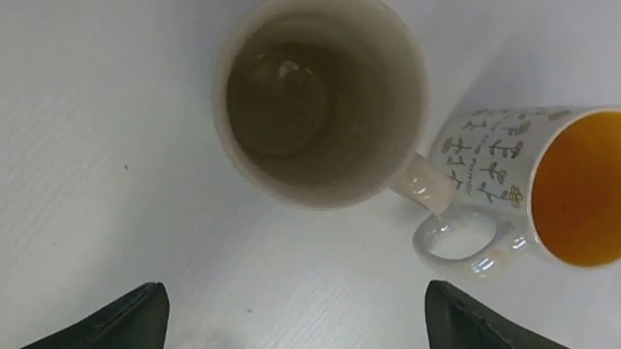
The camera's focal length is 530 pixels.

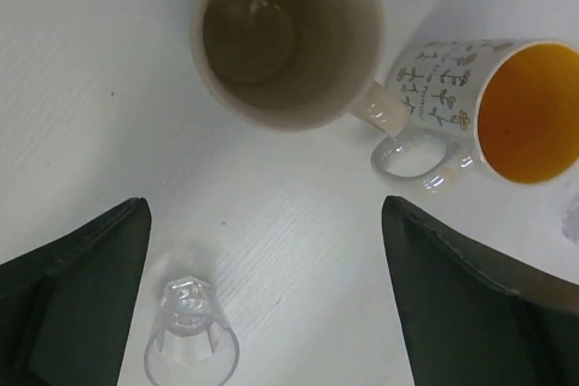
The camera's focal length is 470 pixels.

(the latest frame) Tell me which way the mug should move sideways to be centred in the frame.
Left
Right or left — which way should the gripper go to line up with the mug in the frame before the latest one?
Right
